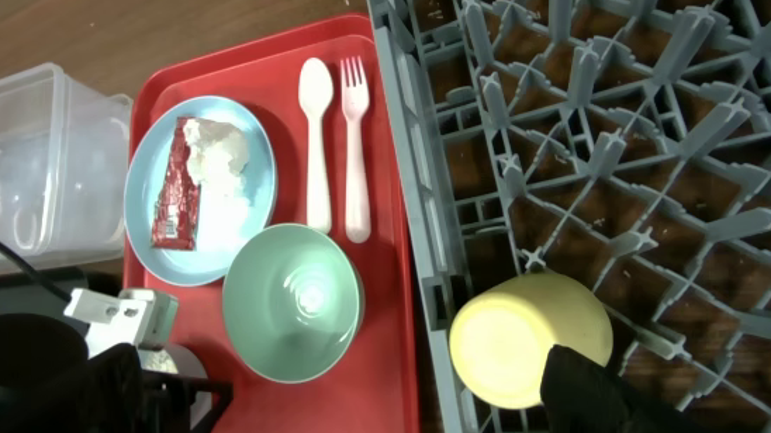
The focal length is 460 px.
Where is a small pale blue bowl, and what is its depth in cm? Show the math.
Pixel: (235, 220)
Opposite edges: (138, 258), (257, 119)
Size in pixels = √((257 − 138)² + (258 − 119)²) = 183 px
Actual size ≈ 18.4 cm
Depth = focal length × actual size / size in pixels = 460 × 18.4 / 183 = 46.3 cm
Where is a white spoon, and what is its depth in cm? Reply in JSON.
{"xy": [315, 83], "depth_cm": 40.8}
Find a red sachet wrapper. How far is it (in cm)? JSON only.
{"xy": [179, 198], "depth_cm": 44.8}
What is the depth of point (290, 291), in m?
0.390
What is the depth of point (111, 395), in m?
0.083
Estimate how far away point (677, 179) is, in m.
0.293
